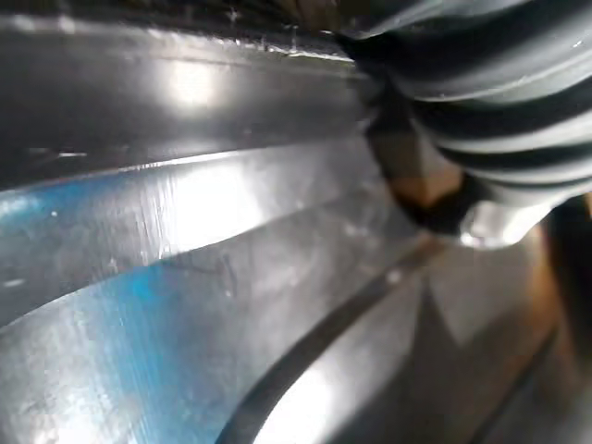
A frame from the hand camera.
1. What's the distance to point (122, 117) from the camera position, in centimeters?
About 7.8 cm.
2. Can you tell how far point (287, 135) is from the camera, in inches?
About 4.4 in.
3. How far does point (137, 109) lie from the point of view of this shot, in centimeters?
About 7.8 cm.
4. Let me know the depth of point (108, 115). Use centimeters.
About 7.6 cm.
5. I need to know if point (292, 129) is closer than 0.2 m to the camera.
Yes.
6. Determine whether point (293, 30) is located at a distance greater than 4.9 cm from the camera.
Yes.
